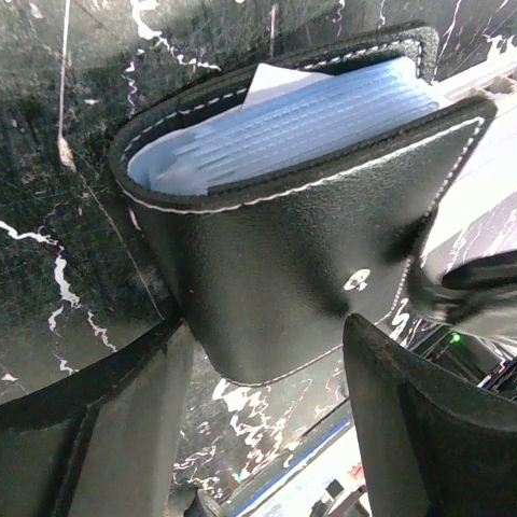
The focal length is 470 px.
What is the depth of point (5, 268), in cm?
9.3
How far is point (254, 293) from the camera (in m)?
0.108
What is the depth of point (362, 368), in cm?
11.5
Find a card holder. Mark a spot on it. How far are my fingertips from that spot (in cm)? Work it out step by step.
Where the fingertips would meet: at (264, 318), depth ≈ 14.9 cm
Card holder: at (281, 250), depth ≈ 9.8 cm
Ahead = object depth − fingertip depth = 9.8 − 14.9 = -5.1 cm
Right of the fingertips ≈ 0.4 cm
Down from the fingertips ≈ -2.0 cm
Distance = √(ahead² + right² + down²) = √((-5.1)² + 0.4² + (-2.0)²) = 5.5 cm
